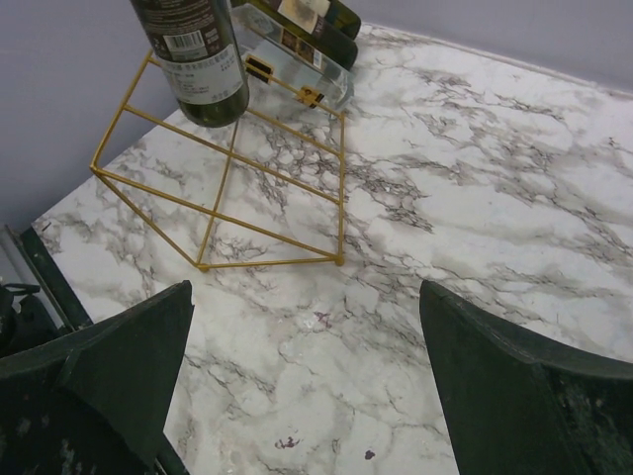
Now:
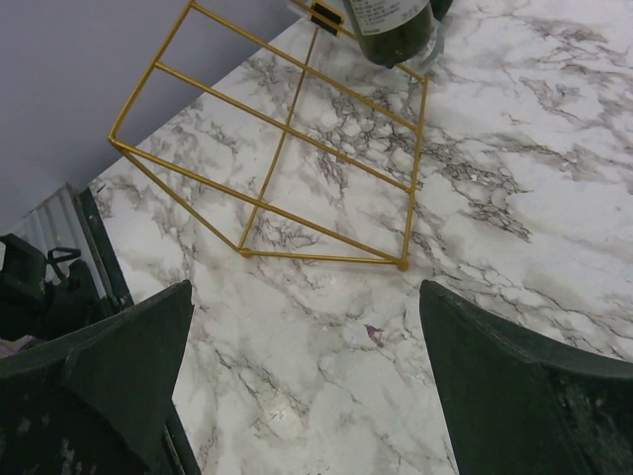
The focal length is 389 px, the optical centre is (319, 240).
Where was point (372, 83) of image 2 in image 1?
[299, 121]
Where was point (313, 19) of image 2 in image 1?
[247, 70]
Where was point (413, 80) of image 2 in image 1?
[333, 117]
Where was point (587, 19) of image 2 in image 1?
[456, 70]
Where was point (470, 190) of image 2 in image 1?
[385, 199]
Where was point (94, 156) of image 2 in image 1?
[36, 197]
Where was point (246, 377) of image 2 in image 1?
[215, 372]
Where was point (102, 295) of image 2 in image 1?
[59, 324]
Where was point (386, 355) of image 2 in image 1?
[334, 333]
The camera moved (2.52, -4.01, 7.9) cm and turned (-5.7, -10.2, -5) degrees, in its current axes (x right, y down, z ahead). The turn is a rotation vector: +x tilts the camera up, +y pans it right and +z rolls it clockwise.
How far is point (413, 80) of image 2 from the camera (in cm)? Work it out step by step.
In image 1: (333, 117)
Lens distortion: small
With the camera's turn undone = (333, 117) rotated by (5.7, 10.2, 5) degrees = (419, 74)
Parallax in x = 419 − 413 = 6 px, too small to triangulate
Depth ≈ 51.3 cm
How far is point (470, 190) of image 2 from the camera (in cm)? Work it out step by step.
In image 1: (385, 199)
Lens distortion: small
With the camera's turn undone = (385, 199) rotated by (5.7, 10.2, 5) degrees = (466, 166)
Parallax in y = 166 − 190 = -24 px
Pixels from centre = 166 − 240 = -74 px
Depth = (focal length × move down − pixels from centre × move ahead) ÷ parallax = (389 × (-4.01) − (-74) × 7.9) ÷ (-24) = (-1559.89 − (-584.6)) ÷ (-24) = -975.29 ÷ (-24) = 40.6 cm
